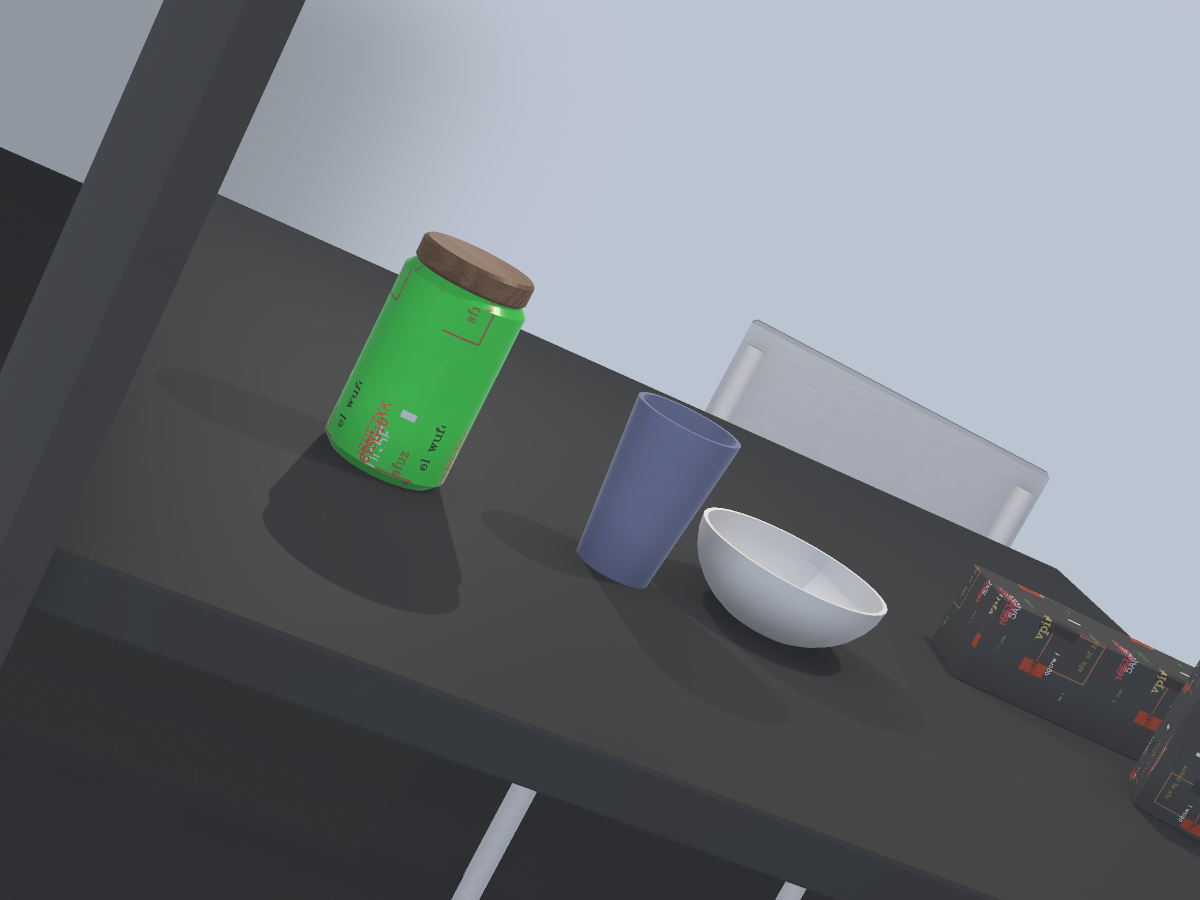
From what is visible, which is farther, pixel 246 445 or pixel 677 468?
pixel 677 468

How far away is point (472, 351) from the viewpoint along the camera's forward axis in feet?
3.530

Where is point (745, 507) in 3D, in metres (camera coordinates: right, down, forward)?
(0.114, 0.045, 1.490)

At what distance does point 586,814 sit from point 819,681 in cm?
187.3

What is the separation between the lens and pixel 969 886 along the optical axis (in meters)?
0.941

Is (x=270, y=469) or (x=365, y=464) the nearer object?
(x=270, y=469)

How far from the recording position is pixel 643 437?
1.113m

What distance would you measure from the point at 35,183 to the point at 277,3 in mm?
4541

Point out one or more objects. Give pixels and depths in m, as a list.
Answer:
- cup (653,488): 1.114 m
- jar (429,362): 1.073 m

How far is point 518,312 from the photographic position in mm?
1092

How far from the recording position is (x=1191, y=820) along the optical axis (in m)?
1.220

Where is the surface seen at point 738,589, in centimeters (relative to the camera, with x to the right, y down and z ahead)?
(8.4, 8.4, 115.1)

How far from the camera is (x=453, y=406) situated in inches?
42.77

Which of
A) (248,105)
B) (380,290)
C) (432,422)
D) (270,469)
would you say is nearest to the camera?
(248,105)

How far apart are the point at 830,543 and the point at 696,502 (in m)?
0.413

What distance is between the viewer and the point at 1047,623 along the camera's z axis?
1.304m

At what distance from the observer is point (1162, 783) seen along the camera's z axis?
4.007 feet

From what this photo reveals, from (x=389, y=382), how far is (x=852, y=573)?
1.140 ft
